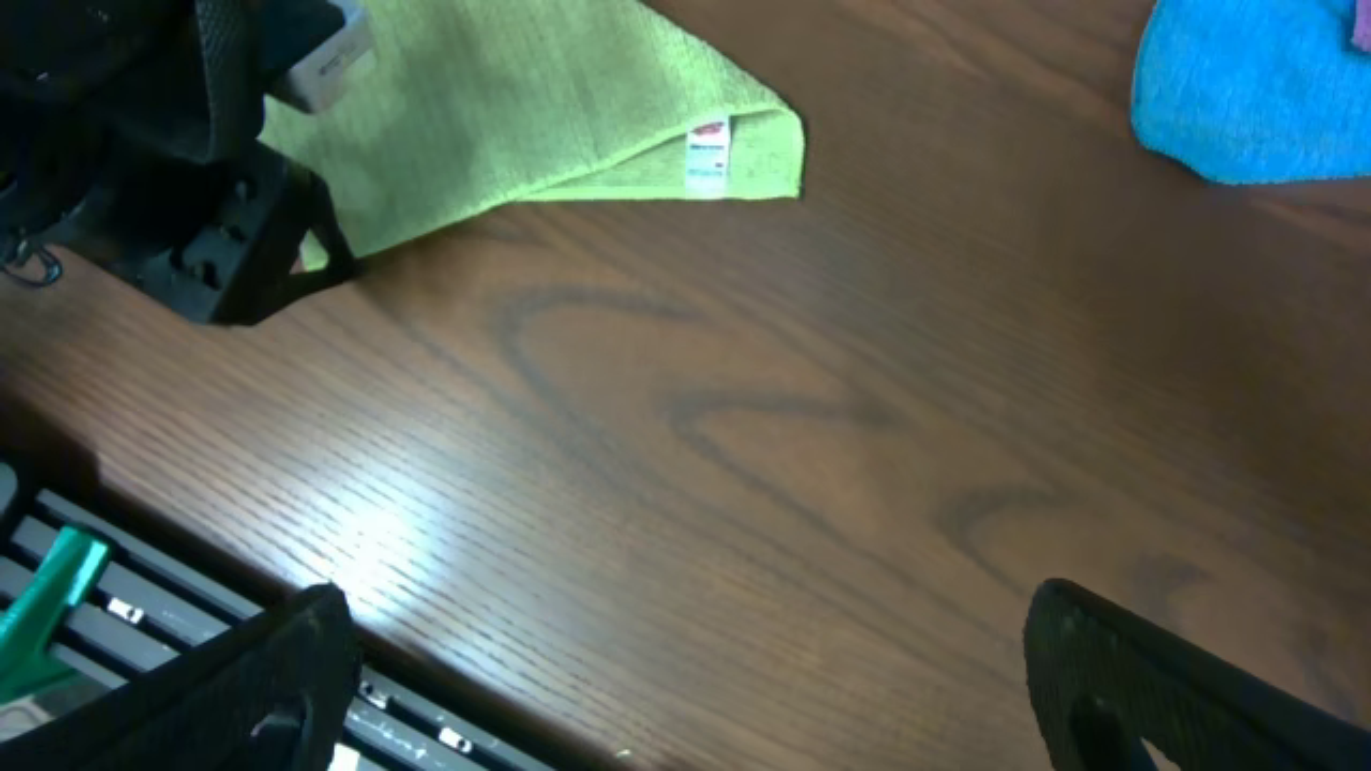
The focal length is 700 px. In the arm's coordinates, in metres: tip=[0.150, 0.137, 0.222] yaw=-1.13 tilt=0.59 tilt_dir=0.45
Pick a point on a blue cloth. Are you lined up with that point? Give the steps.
Blue cloth: pixel (1254, 73)
Where the gripper would land: (683, 537)
Gap right in the picture ≈ 0.285 m
Gap up in the picture ≈ 0.232 m
Picture right, in the arm's axes = (cos(yaw), sin(yaw)) = (cos(-1.13), sin(-1.13)) = (0.427, -0.904)
Picture up, in the arm's axes = (-sin(yaw), cos(yaw)) = (0.904, 0.427)
Move = gap right × picture right + gap up × picture up = 0.285 × (0.427, -0.904) + 0.232 × (0.904, 0.427) = (0.331, -0.159) m
New position = tip + move = (0.150, 0.137) + (0.331, -0.159) = (0.481, -0.022) m
Length of the move = √(0.331² + (-0.159)²) = 0.367 m
Lined up (within 0.02 m)? 0.367 ≥ 0.02, so no
